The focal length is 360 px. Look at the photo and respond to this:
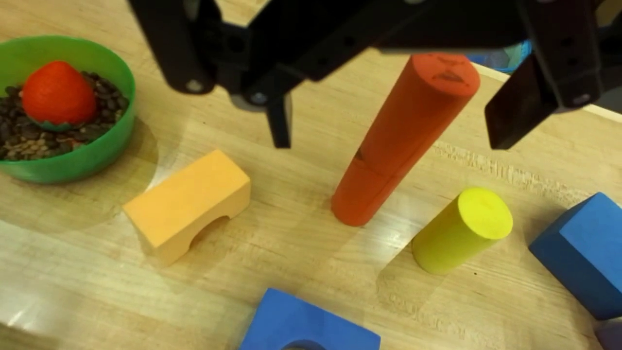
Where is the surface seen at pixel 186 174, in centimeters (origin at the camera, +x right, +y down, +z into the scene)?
(-10.1, -0.1, 28.6)

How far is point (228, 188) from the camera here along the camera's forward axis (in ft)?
0.940

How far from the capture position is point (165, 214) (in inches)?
10.45

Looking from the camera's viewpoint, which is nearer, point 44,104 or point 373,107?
point 44,104

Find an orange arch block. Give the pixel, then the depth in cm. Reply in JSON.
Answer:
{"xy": [190, 203], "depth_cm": 27.4}

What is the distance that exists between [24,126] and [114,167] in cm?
7.7

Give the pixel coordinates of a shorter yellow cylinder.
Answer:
(461, 231)

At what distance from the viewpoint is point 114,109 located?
1.089 ft

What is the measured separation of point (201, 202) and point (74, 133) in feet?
0.464

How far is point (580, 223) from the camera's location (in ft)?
1.120

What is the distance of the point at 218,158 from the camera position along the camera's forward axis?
302 millimetres

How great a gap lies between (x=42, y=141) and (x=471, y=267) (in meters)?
0.408

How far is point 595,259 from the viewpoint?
12.68 inches

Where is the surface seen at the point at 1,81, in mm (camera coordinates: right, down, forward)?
(-281, -86, 323)

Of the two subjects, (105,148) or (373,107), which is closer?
(105,148)

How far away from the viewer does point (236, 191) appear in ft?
0.950

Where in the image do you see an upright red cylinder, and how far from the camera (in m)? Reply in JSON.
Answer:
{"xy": [399, 151], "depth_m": 0.237}

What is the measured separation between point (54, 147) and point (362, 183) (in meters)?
0.261

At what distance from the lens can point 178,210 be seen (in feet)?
0.883
